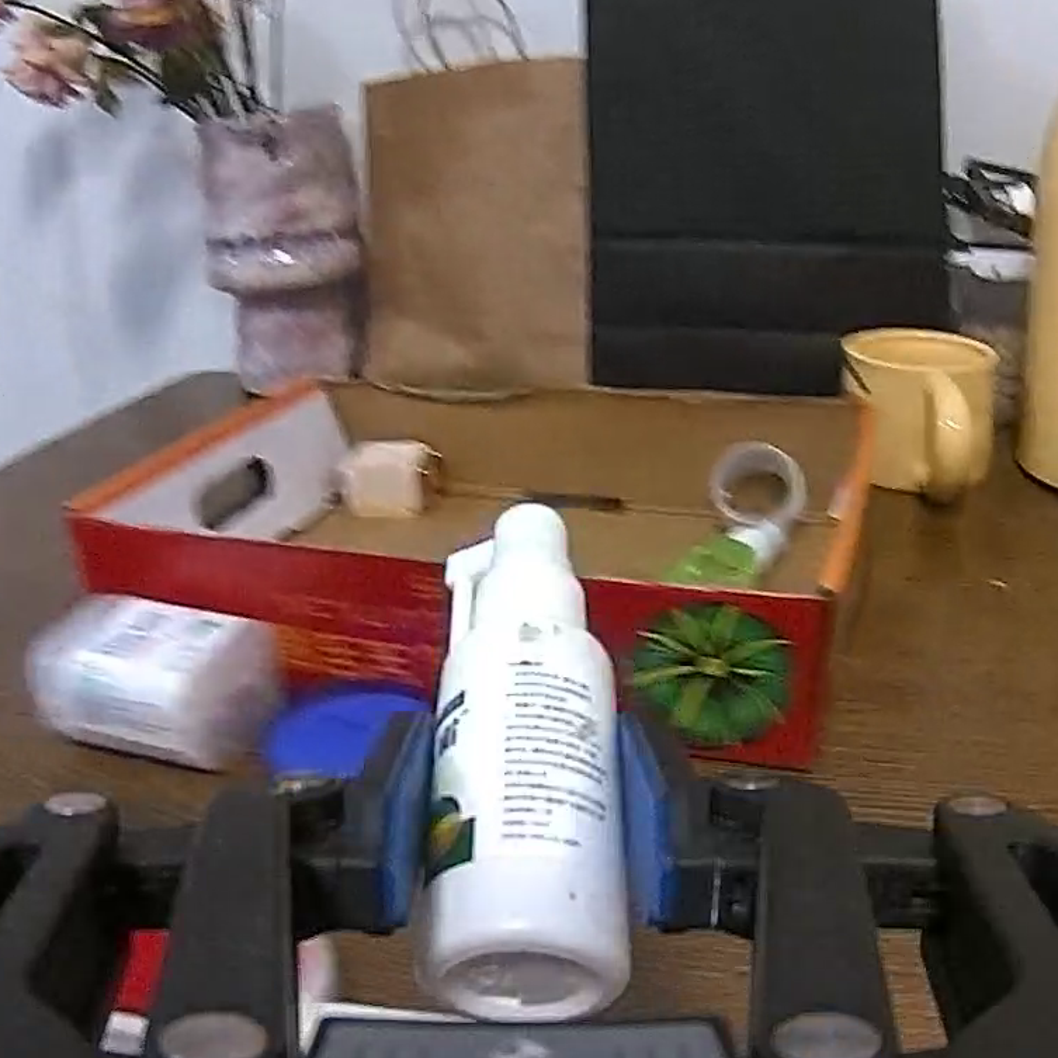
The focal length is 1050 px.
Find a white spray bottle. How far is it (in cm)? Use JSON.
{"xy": [524, 911], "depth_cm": 10.6}
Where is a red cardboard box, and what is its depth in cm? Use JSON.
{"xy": [634, 467], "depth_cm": 57.6}
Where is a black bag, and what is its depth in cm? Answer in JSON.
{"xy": [759, 106], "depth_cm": 65.9}
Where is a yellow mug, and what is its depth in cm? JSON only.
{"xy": [923, 384], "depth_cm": 55.3}
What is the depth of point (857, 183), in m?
0.651
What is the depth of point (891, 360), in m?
0.621
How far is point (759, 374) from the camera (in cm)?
71.9
